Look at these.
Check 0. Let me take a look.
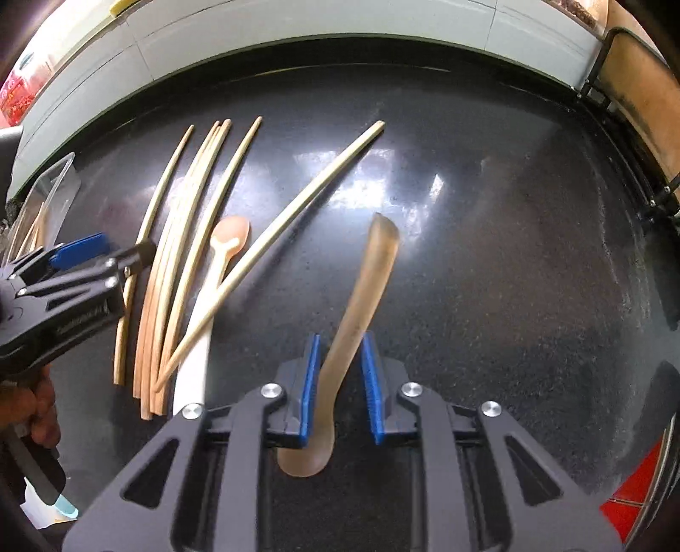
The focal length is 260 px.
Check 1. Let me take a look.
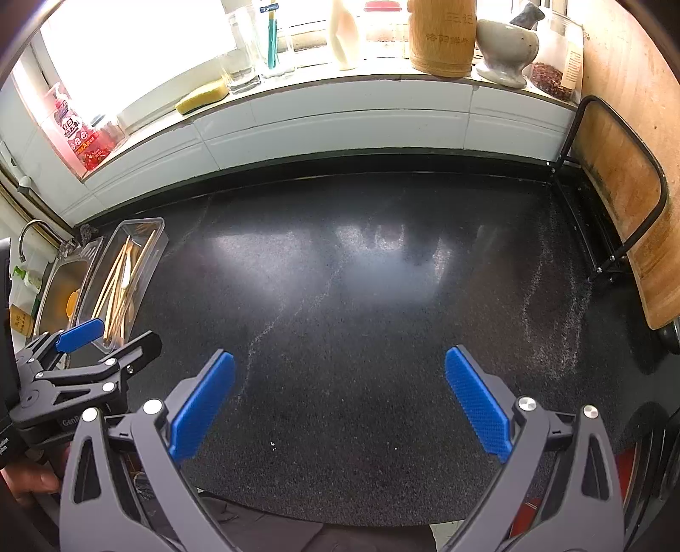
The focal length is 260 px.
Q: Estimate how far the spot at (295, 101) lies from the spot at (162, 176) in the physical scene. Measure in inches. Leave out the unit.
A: 13
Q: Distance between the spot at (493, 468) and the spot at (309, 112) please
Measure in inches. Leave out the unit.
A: 21
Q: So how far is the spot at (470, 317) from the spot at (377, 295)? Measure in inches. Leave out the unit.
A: 5
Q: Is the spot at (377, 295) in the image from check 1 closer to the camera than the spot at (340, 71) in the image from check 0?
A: No
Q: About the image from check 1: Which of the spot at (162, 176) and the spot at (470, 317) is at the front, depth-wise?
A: spot at (470, 317)
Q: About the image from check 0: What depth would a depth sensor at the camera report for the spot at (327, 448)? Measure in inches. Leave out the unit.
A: 4
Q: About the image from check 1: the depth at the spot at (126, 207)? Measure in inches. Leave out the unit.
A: 19
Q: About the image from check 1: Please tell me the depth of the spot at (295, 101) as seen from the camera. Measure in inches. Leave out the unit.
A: 12
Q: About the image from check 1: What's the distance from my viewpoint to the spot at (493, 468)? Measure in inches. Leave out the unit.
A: 8
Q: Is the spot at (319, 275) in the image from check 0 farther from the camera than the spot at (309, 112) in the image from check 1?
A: No
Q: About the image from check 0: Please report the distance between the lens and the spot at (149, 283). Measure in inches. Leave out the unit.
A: 5
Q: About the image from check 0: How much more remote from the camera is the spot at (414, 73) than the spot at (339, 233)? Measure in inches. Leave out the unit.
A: 3
